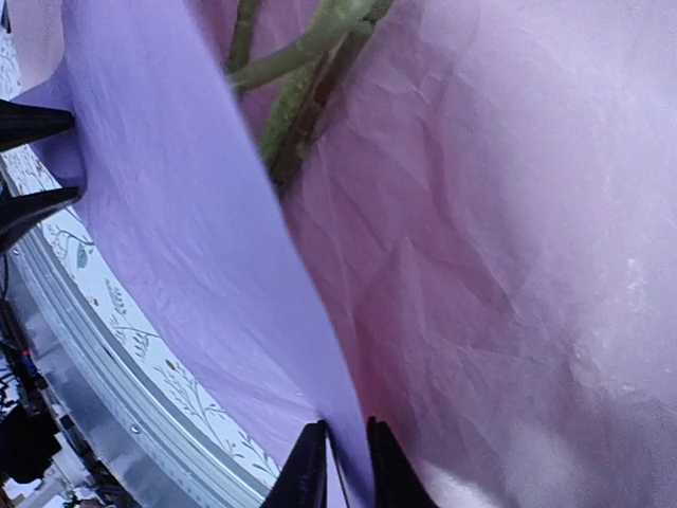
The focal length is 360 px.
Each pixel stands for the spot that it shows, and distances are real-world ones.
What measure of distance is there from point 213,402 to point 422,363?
12.1 cm

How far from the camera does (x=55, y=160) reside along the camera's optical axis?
6.68 inches

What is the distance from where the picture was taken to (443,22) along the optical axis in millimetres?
66

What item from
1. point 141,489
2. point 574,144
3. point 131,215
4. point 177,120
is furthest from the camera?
point 141,489

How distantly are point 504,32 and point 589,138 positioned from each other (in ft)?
0.09

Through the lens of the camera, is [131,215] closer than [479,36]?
No

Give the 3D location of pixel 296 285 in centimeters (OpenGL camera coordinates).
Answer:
(-1.3, -1.0, -11.0)

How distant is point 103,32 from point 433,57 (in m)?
0.15

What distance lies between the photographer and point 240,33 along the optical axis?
0.09 metres

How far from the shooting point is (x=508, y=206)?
0.07 metres

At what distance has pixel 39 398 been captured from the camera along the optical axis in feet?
2.00

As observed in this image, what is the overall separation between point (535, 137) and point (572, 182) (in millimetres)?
13

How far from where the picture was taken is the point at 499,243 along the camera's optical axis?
0.08 m

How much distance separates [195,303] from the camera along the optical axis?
139mm

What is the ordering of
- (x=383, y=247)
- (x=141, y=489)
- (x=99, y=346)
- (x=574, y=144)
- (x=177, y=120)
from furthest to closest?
(x=141, y=489), (x=99, y=346), (x=177, y=120), (x=383, y=247), (x=574, y=144)

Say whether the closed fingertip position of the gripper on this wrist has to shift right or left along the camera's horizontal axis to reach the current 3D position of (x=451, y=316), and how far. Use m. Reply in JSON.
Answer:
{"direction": "right", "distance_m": 0.027}

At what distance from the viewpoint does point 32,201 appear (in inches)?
5.24

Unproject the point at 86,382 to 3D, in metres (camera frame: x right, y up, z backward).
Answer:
(-0.275, -0.141, -0.306)

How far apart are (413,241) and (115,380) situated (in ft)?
0.91

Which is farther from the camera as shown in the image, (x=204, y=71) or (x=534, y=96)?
(x=204, y=71)

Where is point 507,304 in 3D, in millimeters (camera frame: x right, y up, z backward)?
(40, -13, -80)

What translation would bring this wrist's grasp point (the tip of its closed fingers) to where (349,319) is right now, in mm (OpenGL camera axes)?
(1, 33, -11)

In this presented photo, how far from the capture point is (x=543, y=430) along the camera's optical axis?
84 mm

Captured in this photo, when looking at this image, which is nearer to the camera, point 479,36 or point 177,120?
point 479,36

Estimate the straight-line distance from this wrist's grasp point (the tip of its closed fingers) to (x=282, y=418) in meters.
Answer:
0.05

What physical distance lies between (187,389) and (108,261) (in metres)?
0.08

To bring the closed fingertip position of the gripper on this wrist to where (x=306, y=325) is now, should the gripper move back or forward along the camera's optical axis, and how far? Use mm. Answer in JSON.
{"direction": "forward", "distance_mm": 20}
